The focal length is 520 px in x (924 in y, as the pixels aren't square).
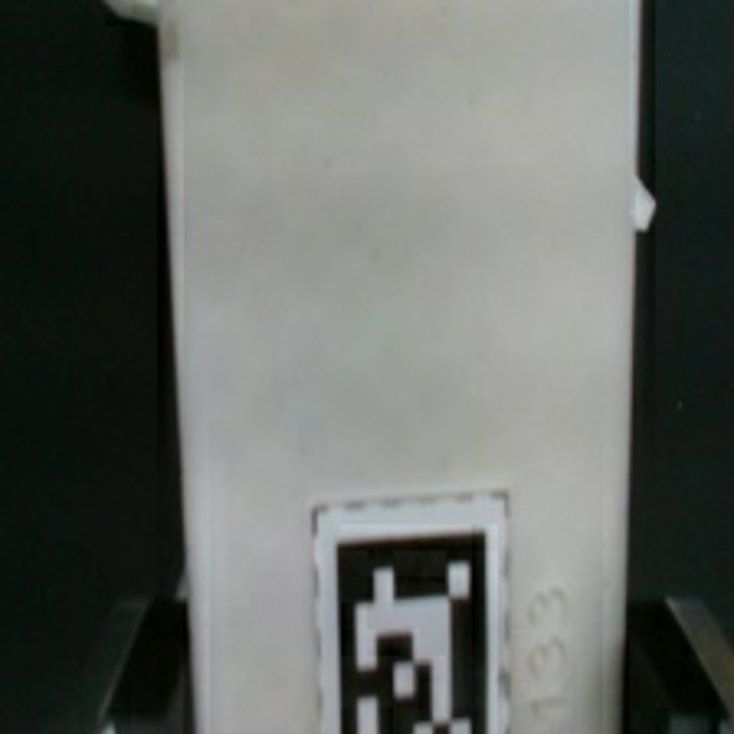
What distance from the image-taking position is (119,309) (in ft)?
0.735

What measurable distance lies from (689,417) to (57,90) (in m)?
0.302

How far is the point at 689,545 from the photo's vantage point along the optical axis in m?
0.266

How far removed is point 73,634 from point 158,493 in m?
0.053

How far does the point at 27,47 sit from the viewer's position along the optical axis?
21.0 centimetres

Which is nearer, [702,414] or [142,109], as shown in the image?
[142,109]

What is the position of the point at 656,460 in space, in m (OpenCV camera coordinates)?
(0.142, 0.028, 0.260)

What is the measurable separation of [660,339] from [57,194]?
0.908ft

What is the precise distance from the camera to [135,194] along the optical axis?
0.220 m

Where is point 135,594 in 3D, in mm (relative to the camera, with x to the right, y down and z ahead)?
(-108, 60, 237)

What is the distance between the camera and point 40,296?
0.220 meters

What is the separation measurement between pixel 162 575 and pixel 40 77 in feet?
0.424

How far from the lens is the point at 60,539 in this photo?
0.231 m

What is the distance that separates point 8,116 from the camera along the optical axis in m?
0.211

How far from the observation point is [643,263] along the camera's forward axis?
250 millimetres

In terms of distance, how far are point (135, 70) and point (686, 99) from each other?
247 mm

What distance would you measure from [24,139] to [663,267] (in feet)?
0.942

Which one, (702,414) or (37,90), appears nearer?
(37,90)

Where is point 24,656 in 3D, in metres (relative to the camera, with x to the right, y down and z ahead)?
(-0.157, 0.075, 0.234)

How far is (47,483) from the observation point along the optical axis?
228 mm
